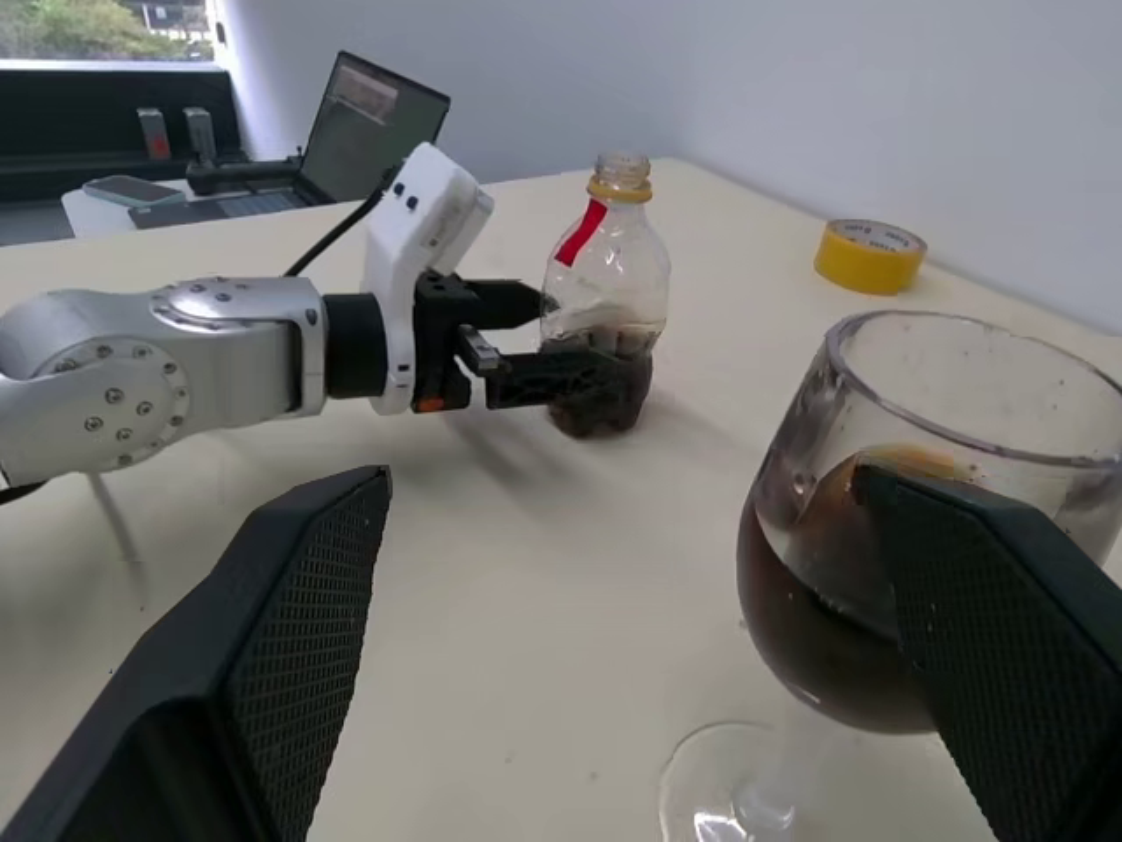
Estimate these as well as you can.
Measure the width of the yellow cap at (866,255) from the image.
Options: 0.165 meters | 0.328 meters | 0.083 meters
0.083 meters
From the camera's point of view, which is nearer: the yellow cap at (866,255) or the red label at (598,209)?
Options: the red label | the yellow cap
the red label
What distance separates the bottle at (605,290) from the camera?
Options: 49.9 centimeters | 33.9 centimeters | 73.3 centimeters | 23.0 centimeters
33.9 centimeters
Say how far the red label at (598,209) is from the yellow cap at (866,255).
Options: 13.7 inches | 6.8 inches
13.7 inches
